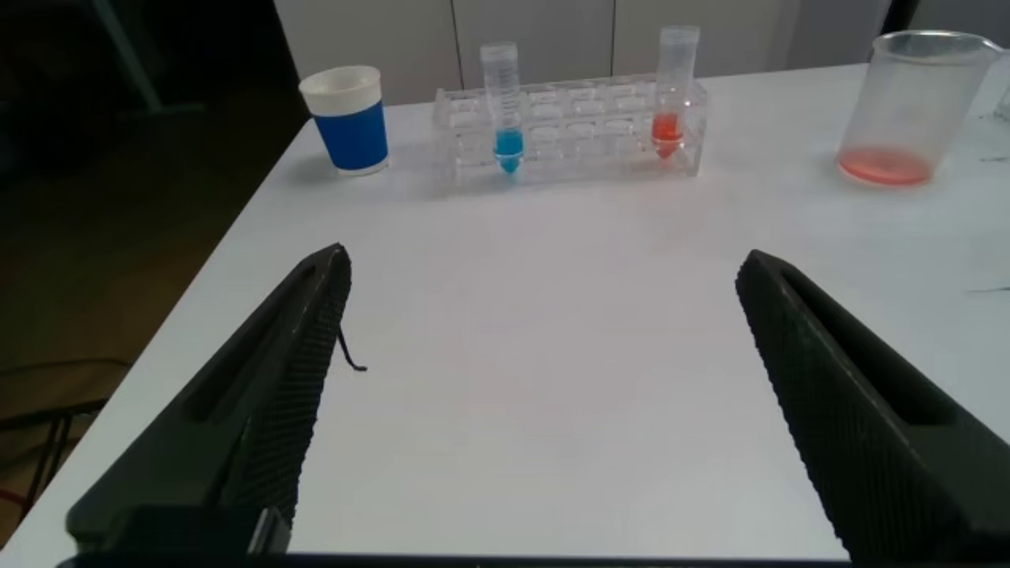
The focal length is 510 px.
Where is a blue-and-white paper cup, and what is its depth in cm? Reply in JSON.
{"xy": [341, 92], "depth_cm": 46.7}
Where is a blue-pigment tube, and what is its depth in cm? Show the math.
Position in the image: (499, 54)
Edges: (498, 42), (510, 173)
Span in pixels = sqrt((510 - 498)**2 + (173 - 42)**2) = 132 px
Physical span ~ 11.2 cm
Distance = focal length * physical span / span in pixels = 510 * 11.2 / 132 = 43.3 cm
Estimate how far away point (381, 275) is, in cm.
39.8
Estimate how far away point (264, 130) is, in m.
2.575
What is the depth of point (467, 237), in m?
0.427
